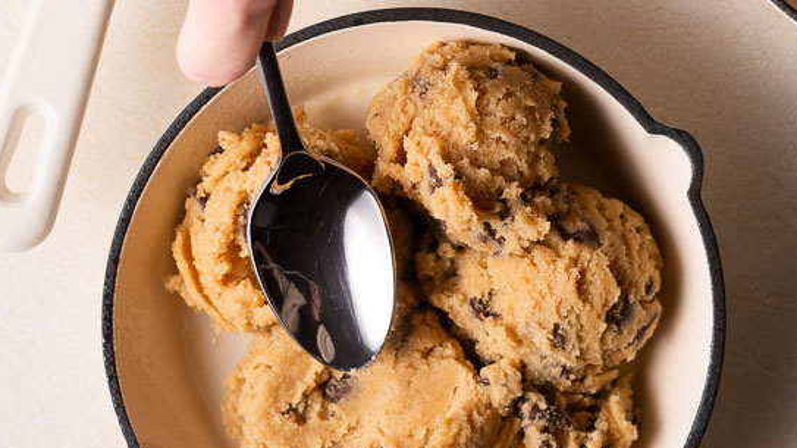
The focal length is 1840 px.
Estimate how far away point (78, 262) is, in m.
0.534
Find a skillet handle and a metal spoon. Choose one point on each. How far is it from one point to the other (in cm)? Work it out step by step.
Skillet handle: at (46, 80), depth: about 48.9 cm
Metal spoon: at (320, 246), depth: about 48.5 cm
Gap in the image plane: about 8.5 cm
Depth gap = 48.9 - 48.5 = 0.4 cm
Total distance = sqrt(gap in the image plane^2 + depth gap^2) = sqrt(8.5^2 + 0.4^2) = 8.5 cm
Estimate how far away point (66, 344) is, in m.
0.536
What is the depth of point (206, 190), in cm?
49.7
